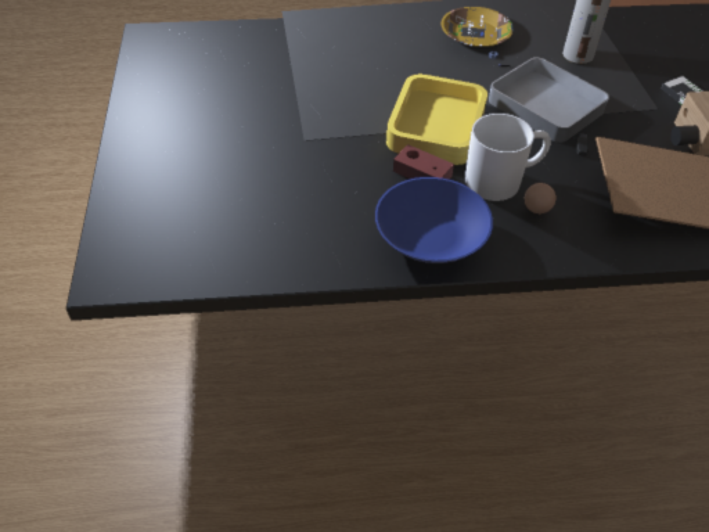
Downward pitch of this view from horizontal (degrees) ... 49
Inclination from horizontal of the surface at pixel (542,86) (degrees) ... 0
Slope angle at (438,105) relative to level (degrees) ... 0
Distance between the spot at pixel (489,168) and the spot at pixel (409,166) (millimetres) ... 121
